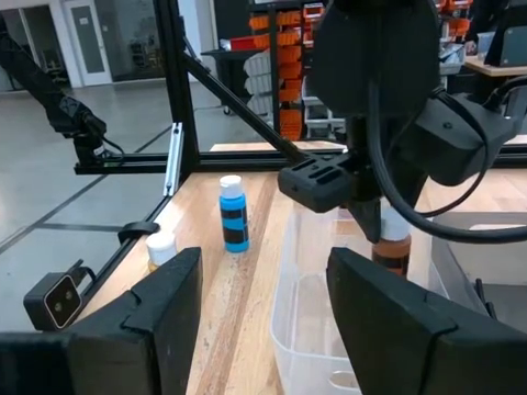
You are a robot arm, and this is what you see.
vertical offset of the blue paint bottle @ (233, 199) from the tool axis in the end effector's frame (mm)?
Go 104 millimetres down.
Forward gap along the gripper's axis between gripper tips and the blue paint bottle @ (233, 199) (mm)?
Something like 330 millimetres.
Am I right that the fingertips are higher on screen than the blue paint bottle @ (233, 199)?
No.
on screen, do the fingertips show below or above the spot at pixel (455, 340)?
In the frame, the fingertips are above the spot at pixel (455, 340).
